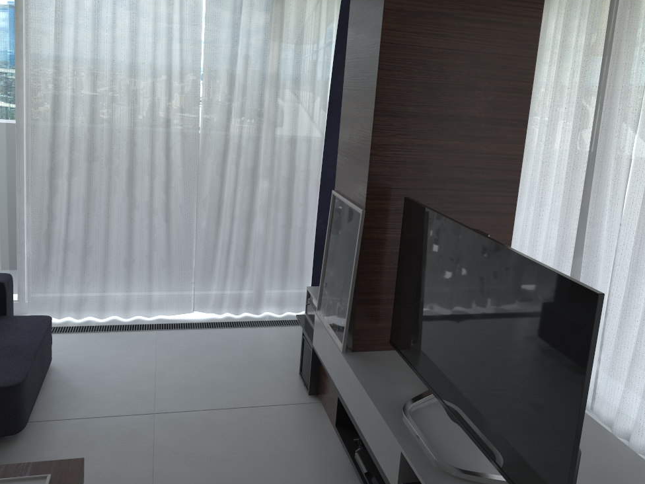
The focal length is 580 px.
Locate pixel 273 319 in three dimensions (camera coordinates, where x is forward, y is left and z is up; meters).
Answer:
(4.48, 0.37, -0.58)

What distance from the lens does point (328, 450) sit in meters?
2.97

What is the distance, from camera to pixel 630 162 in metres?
3.09

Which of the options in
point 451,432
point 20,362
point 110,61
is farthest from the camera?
point 110,61

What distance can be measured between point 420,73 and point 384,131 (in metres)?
0.31

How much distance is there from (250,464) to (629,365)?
6.61 ft

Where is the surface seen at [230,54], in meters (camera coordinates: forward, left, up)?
(3.89, 0.63, 1.28)

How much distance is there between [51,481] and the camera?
6.84ft

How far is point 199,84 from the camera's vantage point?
12.9 feet

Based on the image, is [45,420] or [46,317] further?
[46,317]

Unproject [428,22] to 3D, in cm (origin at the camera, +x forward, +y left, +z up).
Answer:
(253, -47, 98)

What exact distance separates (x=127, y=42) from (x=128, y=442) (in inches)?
97.2

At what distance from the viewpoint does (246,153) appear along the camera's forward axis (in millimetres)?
4197

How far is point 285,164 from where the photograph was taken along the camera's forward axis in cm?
426

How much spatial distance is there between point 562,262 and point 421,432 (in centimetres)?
186

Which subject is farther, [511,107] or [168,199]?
[168,199]

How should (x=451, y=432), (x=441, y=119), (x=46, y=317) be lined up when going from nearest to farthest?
1. (x=451, y=432)
2. (x=441, y=119)
3. (x=46, y=317)

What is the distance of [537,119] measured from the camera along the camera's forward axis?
387 centimetres

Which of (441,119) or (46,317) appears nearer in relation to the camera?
(441,119)

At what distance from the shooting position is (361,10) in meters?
2.74

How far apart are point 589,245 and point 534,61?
1224mm

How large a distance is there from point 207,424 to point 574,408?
2.02 metres

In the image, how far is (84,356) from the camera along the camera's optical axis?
3.68 m
